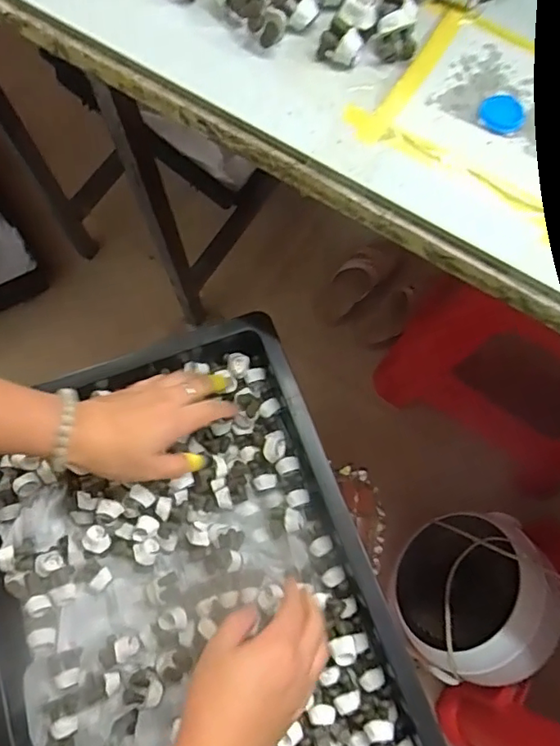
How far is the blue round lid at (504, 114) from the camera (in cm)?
36.3
